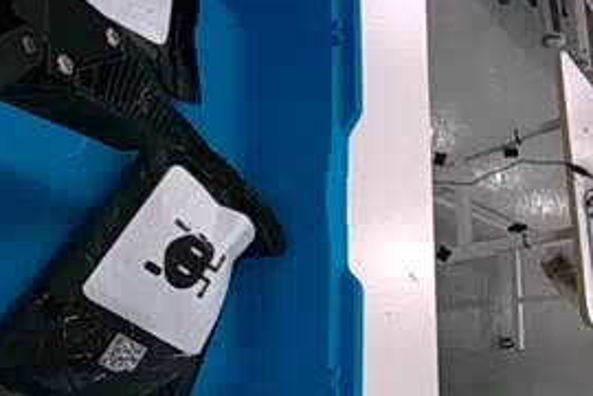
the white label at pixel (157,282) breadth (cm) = 5
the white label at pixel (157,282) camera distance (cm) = 20
